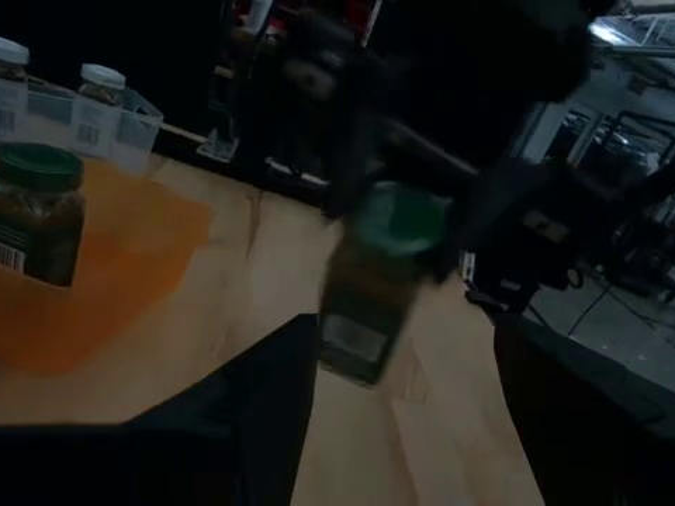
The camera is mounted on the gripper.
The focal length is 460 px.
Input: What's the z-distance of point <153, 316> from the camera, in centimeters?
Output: The camera is 35.7 cm from point <153, 316>.
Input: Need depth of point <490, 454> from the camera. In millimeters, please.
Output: Looks like 351 mm.
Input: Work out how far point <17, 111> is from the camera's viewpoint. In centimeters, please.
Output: About 51.9 cm.
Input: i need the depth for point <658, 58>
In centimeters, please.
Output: Around 381.9 cm.
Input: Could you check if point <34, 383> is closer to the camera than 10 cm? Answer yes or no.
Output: no
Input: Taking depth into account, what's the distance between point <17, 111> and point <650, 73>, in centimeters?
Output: It's about 482.9 cm.
